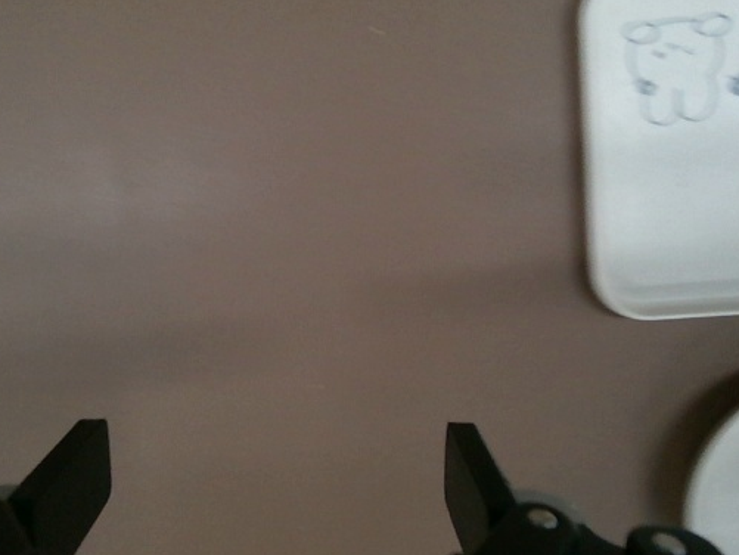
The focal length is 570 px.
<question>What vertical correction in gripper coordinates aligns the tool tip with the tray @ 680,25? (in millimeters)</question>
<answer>The gripper should go 175 mm up.</answer>
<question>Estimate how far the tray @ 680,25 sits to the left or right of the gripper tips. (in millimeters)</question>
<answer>Around 231 mm right.</answer>
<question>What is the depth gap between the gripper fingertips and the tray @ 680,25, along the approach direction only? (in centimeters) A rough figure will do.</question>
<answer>I'd say 19 cm.</answer>
